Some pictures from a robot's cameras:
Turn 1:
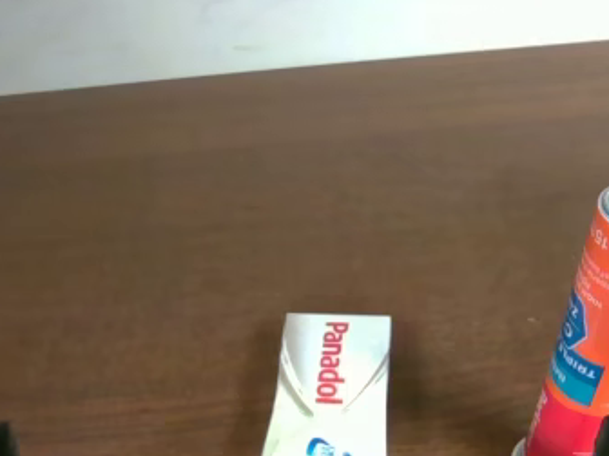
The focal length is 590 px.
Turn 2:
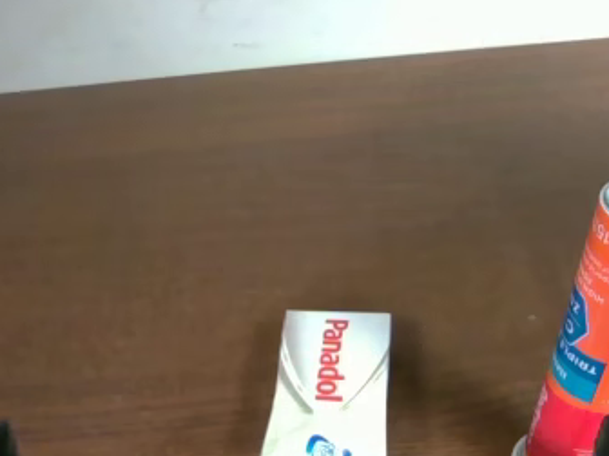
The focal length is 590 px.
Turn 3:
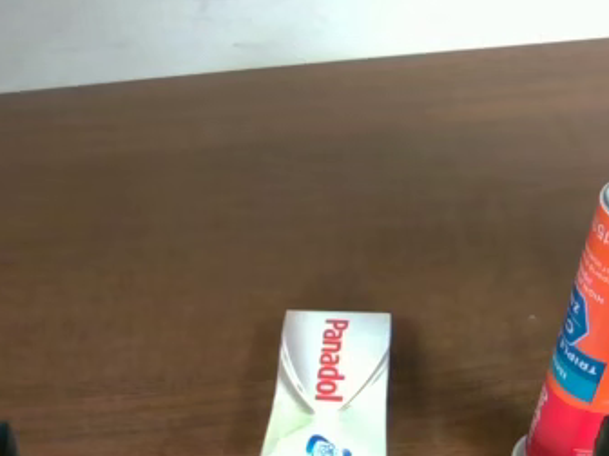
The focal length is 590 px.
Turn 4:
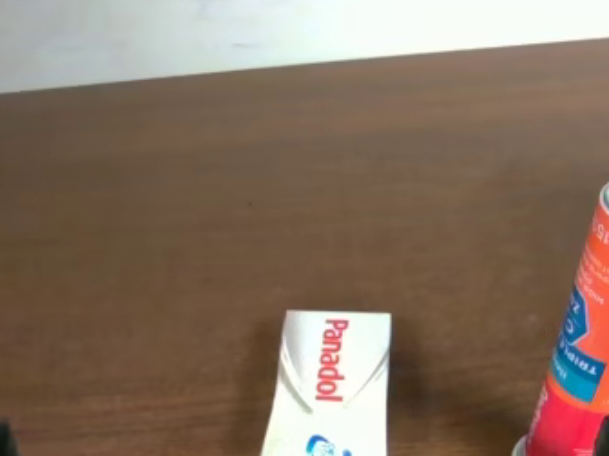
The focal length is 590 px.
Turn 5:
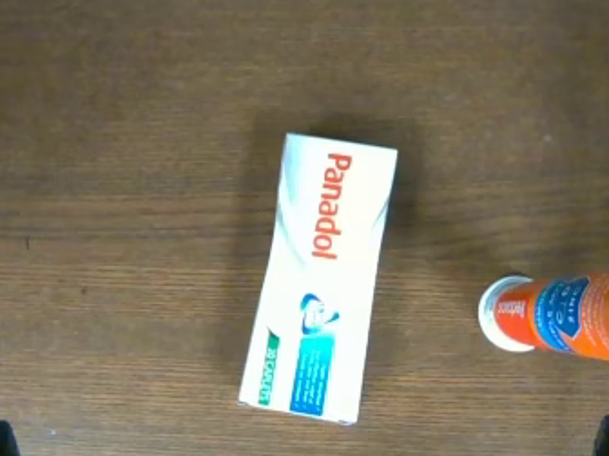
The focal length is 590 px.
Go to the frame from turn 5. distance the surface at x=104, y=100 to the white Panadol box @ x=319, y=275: 14.8 cm.
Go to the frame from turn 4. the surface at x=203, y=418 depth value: 27.2 cm.
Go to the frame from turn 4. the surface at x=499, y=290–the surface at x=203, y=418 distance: 17.0 cm.
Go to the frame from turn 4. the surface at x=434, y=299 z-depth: 31.9 cm.
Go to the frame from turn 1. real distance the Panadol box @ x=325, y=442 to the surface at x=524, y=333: 12.9 cm.
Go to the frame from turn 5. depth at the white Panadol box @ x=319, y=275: 25.3 cm.
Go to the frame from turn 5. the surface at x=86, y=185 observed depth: 29.8 cm.
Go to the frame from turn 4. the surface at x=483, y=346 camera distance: 29.0 cm.
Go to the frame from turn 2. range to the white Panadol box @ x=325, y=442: 22.4 cm.
